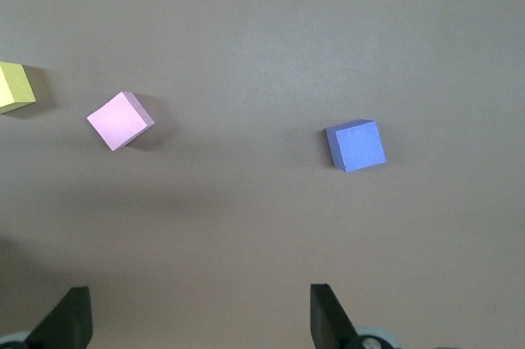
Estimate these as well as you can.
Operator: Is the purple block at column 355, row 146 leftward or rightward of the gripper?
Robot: Looks like right.
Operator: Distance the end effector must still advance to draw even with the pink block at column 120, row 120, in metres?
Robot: 0.37 metres more.
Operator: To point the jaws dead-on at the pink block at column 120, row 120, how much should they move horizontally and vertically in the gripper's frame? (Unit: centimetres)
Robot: You'd move 13 centimetres to the left and 7 centimetres up.
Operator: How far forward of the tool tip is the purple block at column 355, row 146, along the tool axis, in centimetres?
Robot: 36 centimetres forward.
